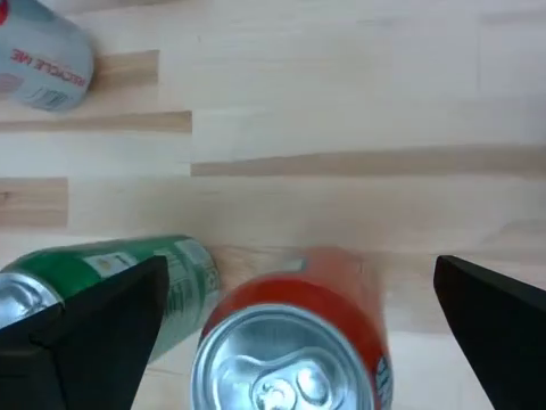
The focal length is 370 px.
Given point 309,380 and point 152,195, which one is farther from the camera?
point 152,195

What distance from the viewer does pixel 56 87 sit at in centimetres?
24.0

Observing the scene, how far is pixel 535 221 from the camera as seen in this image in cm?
18.5

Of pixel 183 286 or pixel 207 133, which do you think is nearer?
pixel 183 286

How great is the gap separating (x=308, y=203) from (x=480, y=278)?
135 mm

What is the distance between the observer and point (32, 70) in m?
0.220

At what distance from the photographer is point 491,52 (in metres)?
0.194

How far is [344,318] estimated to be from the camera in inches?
4.31

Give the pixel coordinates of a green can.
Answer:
[96,279]

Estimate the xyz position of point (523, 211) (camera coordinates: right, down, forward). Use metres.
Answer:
(0.127, 0.003, 0.187)

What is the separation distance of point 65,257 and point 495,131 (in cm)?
21.1

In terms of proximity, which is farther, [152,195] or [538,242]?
[152,195]

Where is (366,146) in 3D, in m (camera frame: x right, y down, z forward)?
(0.053, -0.033, 0.211)

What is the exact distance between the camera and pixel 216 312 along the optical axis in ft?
0.381

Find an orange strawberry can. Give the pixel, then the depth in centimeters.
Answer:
[292,341], 10.2 centimeters

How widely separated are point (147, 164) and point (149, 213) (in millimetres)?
33

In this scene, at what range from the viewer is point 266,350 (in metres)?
0.102

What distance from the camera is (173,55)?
0.248 metres

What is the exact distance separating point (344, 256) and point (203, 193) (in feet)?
0.320
